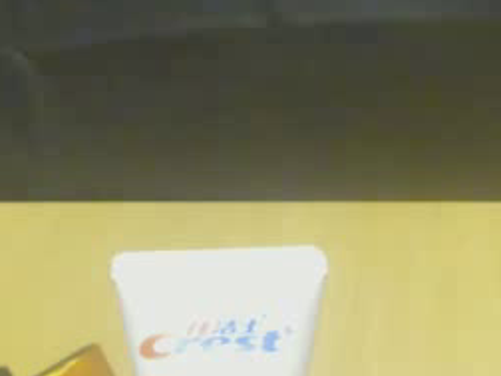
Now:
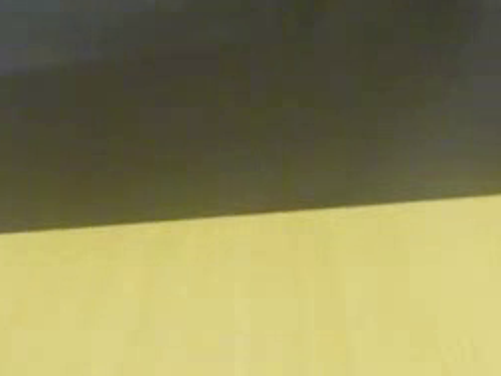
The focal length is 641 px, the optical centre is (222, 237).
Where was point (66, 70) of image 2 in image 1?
[416, 28]
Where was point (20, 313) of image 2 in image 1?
[379, 303]
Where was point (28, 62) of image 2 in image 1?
[370, 14]
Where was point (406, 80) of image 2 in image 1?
out of view
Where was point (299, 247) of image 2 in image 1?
out of view
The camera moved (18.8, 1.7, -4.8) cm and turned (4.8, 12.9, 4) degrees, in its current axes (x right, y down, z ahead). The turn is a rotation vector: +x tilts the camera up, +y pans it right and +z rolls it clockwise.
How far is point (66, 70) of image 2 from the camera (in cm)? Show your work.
Match in image 1: (416, 28)
Lens distortion: too large to triangulate
Estimated depth ≈ 59.7 cm
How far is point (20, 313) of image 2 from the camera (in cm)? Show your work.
Match in image 1: (379, 303)
Lens distortion: too large to triangulate
Estimated depth ≈ 52.6 cm
